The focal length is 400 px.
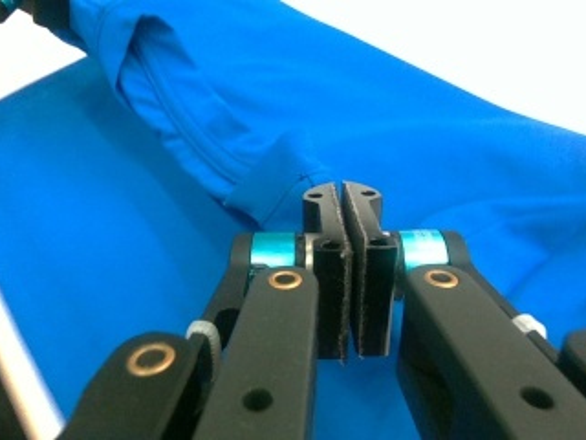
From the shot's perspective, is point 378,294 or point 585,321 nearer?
point 378,294

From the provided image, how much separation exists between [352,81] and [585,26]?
17.7cm

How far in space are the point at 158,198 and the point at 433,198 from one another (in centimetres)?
13.1

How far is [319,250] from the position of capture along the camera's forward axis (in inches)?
3.22

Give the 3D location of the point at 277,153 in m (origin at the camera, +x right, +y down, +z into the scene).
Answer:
(-0.006, -0.028, 0.167)

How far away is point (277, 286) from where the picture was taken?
0.070 m

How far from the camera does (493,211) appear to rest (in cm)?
16.6

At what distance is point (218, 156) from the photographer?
0.578ft

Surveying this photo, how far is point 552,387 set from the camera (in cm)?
4.8

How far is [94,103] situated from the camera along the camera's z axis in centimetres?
24.5

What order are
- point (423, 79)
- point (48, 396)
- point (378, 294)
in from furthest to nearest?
point (423, 79) > point (48, 396) > point (378, 294)

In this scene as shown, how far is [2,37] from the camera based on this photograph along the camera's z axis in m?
0.328

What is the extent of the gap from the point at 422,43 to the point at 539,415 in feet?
0.892

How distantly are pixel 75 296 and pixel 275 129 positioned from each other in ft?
0.395

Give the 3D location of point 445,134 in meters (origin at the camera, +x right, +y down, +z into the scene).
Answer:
(0.073, -0.040, 0.188)

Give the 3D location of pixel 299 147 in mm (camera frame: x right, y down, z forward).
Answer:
(3, -30, 166)

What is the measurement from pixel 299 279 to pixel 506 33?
0.911 feet

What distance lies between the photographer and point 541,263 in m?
0.161

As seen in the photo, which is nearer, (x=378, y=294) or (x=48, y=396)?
(x=378, y=294)

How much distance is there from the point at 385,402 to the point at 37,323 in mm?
142

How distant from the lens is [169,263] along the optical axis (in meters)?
0.178

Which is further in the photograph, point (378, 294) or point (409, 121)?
point (409, 121)

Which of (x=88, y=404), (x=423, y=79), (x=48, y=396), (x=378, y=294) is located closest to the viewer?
(x=88, y=404)
